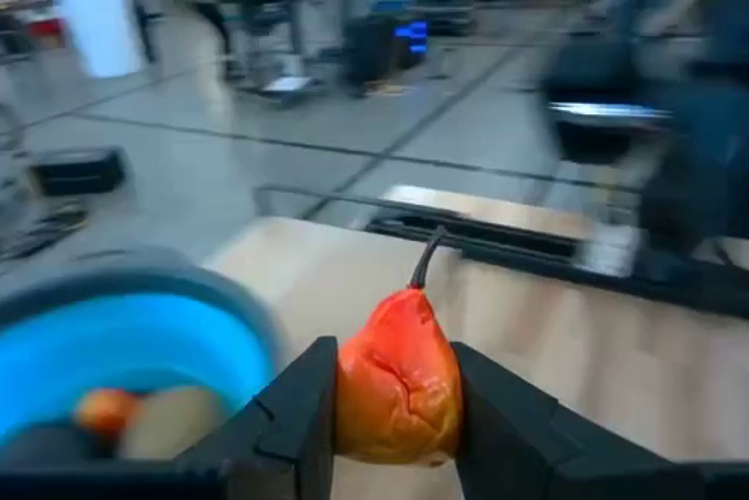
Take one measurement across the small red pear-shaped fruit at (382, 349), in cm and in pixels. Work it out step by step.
Physical size ≈ 2.3 cm
Opposite edges: (339, 349), (453, 349)
Size in the image = 453 - 339 = 114 px
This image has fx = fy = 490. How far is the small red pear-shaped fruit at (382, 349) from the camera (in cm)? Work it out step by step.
Depth = focal length · physical size / size in the image = 490 · 2.3 / 114 = 9.9 cm
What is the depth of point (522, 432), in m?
0.066
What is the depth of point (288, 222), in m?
0.481
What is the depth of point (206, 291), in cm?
25.6
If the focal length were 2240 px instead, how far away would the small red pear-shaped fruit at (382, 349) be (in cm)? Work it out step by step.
Depth = focal length · physical size / size in the image = 2240 · 2.3 / 114 = 45.2 cm
